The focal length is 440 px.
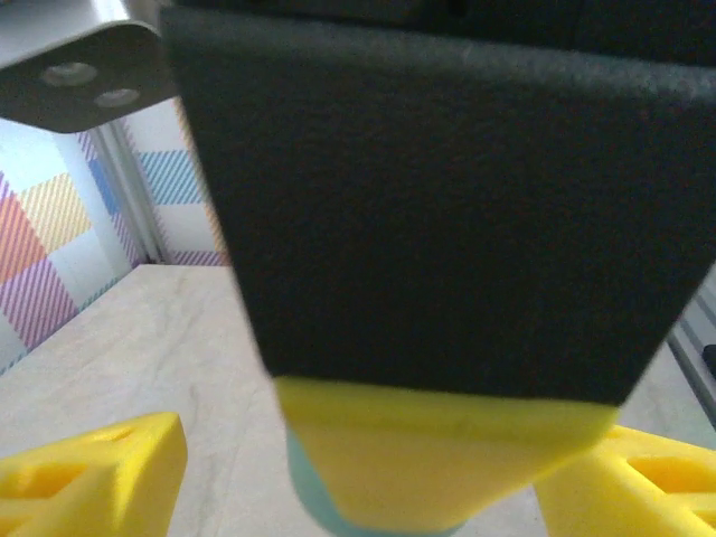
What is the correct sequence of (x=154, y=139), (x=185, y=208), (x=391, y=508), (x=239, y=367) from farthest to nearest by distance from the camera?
1. (x=185, y=208)
2. (x=154, y=139)
3. (x=239, y=367)
4. (x=391, y=508)

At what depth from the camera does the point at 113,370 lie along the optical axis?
484mm

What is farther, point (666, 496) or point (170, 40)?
point (666, 496)

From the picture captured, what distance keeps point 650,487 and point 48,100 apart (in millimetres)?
129

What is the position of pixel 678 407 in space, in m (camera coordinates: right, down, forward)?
(0.269, 0.114, 0.358)

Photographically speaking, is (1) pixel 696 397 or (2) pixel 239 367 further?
(2) pixel 239 367

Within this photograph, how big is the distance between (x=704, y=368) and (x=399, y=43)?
1.593 feet

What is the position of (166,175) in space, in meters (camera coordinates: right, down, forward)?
(-0.297, -0.152, 0.700)

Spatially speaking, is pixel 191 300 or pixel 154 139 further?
pixel 154 139

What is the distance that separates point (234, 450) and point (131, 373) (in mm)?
180

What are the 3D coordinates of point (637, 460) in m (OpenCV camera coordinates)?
(0.045, 0.030, 0.069)

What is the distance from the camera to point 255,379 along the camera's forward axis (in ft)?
1.47

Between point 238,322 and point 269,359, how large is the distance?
517 mm

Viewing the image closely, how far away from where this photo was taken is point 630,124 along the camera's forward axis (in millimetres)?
34

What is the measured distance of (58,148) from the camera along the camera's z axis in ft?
1.98

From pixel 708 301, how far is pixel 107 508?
58.0 centimetres

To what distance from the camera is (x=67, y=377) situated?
48.3 centimetres

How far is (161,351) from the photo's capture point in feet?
1.65

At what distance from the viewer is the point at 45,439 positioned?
0.41 m

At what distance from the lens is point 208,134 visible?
3.5 centimetres

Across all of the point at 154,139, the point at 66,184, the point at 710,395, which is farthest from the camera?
the point at 154,139

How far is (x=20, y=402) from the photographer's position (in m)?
0.46
